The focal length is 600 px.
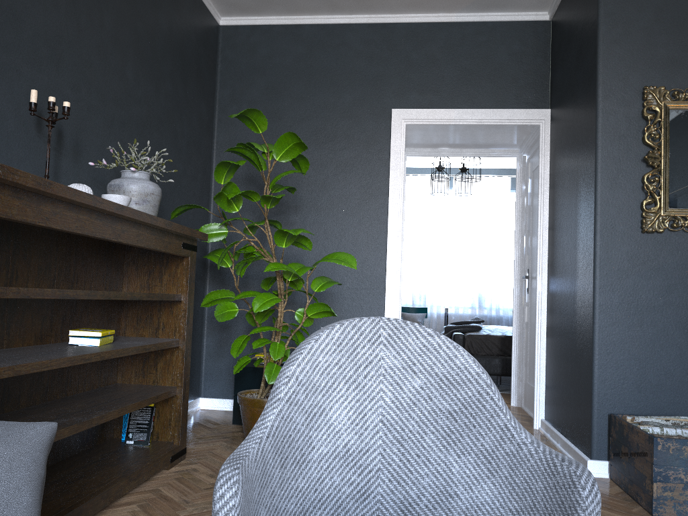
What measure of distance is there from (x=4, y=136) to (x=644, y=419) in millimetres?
2985

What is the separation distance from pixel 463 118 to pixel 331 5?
1.28m

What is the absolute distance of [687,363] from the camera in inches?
120

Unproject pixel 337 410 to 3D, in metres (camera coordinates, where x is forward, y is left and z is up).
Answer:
(1.22, 0.01, -0.29)

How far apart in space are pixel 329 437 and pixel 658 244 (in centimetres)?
255

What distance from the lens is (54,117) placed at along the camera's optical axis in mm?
2384

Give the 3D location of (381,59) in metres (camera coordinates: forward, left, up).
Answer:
(4.48, -0.28, 1.56)

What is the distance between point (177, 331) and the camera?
3.09 meters

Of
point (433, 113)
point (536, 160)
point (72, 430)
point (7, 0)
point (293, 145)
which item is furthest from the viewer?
point (536, 160)

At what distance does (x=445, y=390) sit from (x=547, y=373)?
10.3 ft

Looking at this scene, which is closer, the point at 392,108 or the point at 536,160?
the point at 392,108

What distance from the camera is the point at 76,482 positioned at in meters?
2.35

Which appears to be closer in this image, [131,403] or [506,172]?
[131,403]

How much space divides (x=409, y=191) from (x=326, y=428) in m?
7.95

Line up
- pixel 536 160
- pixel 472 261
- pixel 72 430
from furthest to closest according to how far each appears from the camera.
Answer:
pixel 472 261, pixel 536 160, pixel 72 430

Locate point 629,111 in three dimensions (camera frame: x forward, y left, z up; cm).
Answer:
(314, -151, 83)

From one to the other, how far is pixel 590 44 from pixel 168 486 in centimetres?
316

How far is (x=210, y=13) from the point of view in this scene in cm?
443

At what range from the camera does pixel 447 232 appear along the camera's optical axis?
8890mm

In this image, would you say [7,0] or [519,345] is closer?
[7,0]

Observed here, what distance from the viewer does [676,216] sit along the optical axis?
121 inches

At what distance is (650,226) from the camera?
3064 mm

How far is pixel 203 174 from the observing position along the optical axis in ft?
14.4
